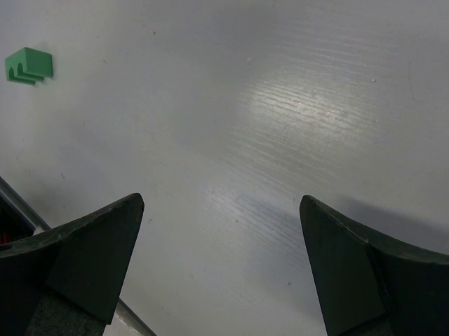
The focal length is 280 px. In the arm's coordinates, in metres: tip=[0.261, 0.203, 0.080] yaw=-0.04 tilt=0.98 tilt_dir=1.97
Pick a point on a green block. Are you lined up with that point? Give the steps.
Green block: at (29, 66)
Going straight down, the gripper lands at: (270, 190)
Error right in the picture ≈ -0.302 m
Error up in the picture ≈ 0.136 m
Picture right, in the arm's axes = (cos(yaw), sin(yaw)) = (cos(-0.04), sin(-0.04)) = (0.999, -0.040)
Picture up, in the arm's axes = (-sin(yaw), cos(yaw)) = (0.040, 0.999)
Move = error right × picture right + error up × picture up = -0.302 × (0.999, -0.040) + 0.136 × (0.040, 0.999) = (-0.296, 0.148) m
Goal = tip + move = (0.261, 0.203) + (-0.296, 0.148) = (-0.035, 0.351) m
Distance to move = √((-0.296)² + 0.148²) = 0.331 m
Lined up (within 0.02 m)? 0.331 ≥ 0.02, so no
